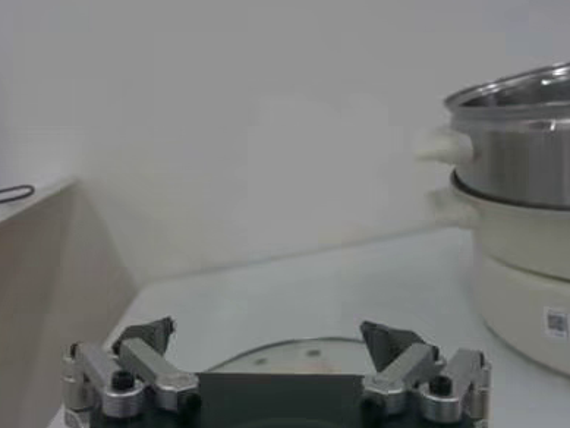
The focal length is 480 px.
- Not the pixel distance, the real one: how far is point 554,283 from point 110,160, in centimeters? No need to be exact.
= 61
- Not the pixel distance, the real one: how far is point 538,321 from point 223,151, in centimeters? No need to be exact.
= 48
- Not the pixel distance, the real one: how far is point 469,154 from point 189,123, in centimeters? No need to be exact.
= 43
- How far does the camera sit from point 554,283, in centimeters? No need to be exact.
= 38
- Range to point 538,321, in centimeters? No need to be exact.
= 40
- What distance is point 223,151 from the camera at, in centimeters? No need to be exact.
= 73
- What distance is point 110,160 from the camera at, in centimeters? No need to be exact.
= 74
